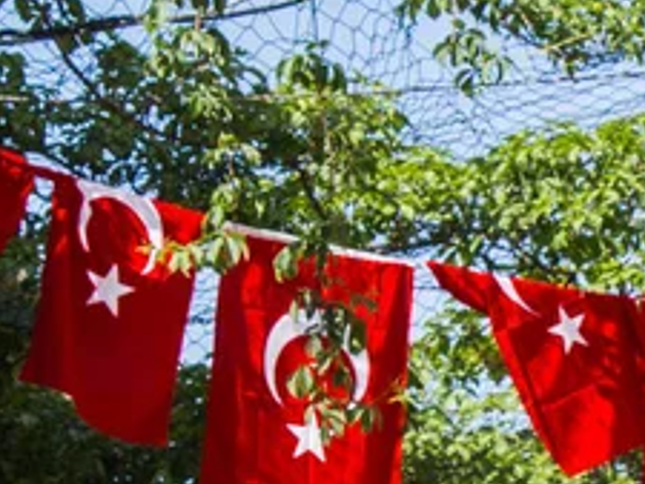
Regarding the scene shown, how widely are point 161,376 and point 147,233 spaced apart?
0.40 m

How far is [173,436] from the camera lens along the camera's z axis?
27.0 ft

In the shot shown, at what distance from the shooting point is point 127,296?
6785 millimetres

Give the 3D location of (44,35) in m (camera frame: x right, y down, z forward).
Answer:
(-0.76, -0.56, 6.80)

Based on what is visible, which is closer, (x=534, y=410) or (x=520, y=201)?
(x=534, y=410)

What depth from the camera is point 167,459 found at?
8139mm

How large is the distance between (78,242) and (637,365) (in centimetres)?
187

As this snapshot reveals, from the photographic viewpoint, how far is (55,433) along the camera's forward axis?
8041mm

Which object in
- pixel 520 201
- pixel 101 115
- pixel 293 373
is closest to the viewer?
pixel 293 373

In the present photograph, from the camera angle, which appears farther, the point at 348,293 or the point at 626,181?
the point at 626,181

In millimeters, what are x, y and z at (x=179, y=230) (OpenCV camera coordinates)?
(-396, -32, 6864)

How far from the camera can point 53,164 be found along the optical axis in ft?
26.2

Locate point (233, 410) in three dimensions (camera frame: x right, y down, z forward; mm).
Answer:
(-250, 477, 6958)

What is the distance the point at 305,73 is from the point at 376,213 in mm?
2897

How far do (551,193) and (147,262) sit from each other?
2.73 m

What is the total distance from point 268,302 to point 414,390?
236 centimetres

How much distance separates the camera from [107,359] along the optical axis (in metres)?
6.70

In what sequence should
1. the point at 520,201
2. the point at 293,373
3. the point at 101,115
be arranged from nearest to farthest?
the point at 293,373 < the point at 101,115 < the point at 520,201

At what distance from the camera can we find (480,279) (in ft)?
24.4

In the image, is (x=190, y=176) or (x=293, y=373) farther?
(x=190, y=176)

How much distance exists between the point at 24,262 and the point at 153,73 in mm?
1161

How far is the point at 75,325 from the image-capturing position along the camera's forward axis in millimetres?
6674

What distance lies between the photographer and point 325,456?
7.04m
